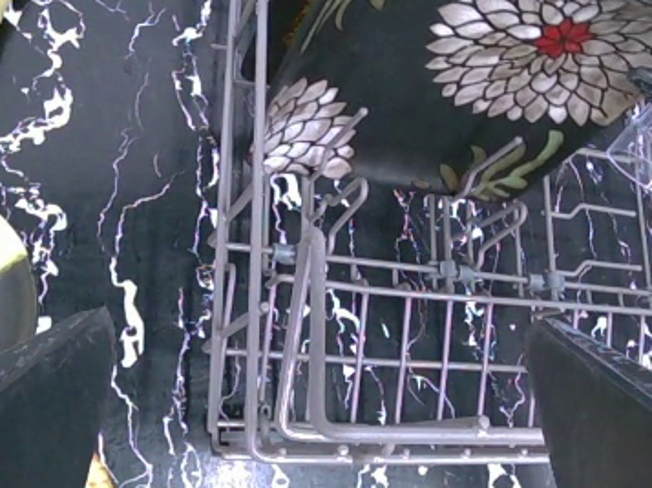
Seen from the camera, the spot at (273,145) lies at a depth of 42.0 cm.
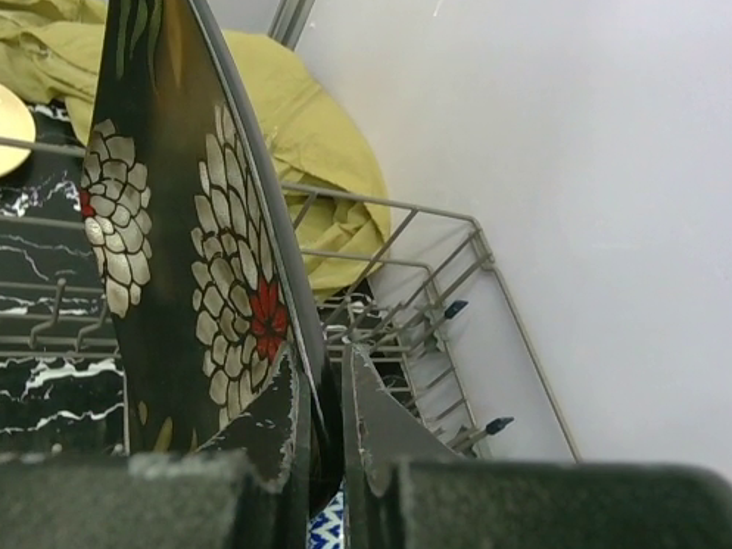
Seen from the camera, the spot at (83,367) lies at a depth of 42.4 cm.
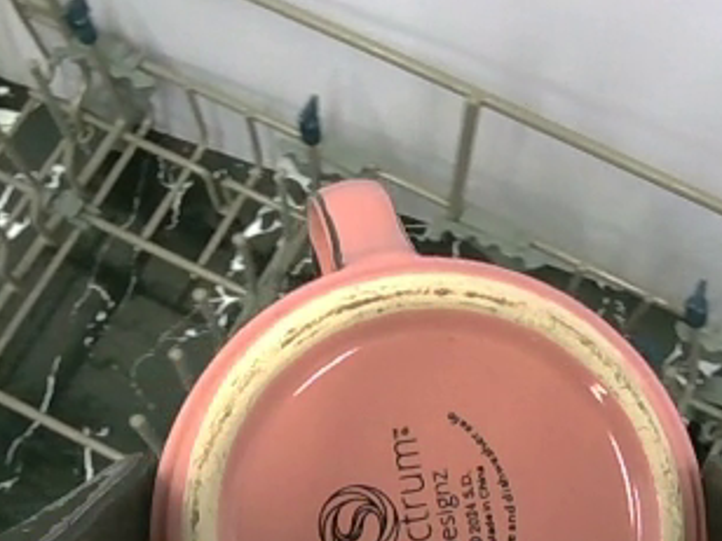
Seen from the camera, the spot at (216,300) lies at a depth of 45.8 cm.
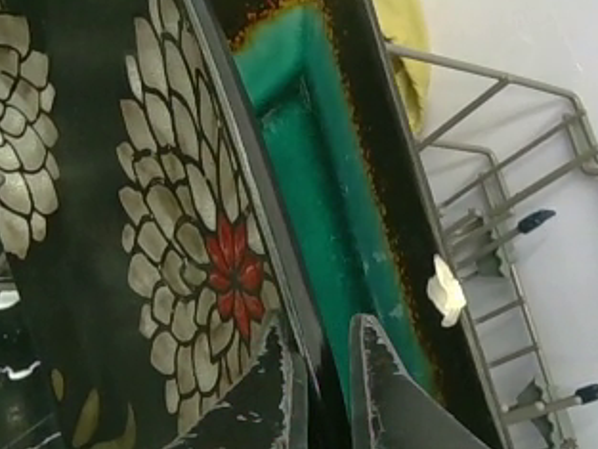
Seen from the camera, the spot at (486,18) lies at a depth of 47.5 cm.
